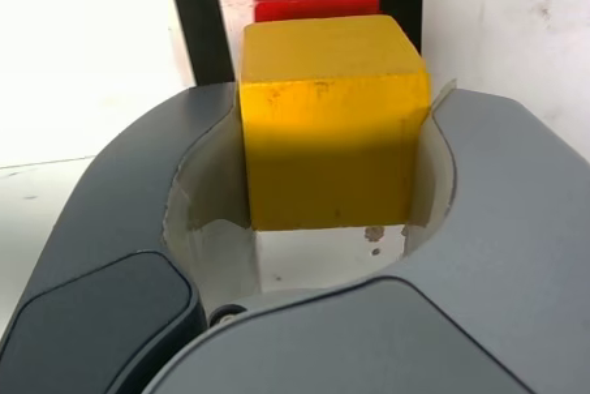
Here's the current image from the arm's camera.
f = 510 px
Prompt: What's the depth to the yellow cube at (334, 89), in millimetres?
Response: About 102 millimetres from the camera.

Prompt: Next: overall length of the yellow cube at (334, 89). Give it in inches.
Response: About 2 inches.

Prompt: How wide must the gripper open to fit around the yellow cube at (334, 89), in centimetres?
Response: Maybe 4 centimetres.

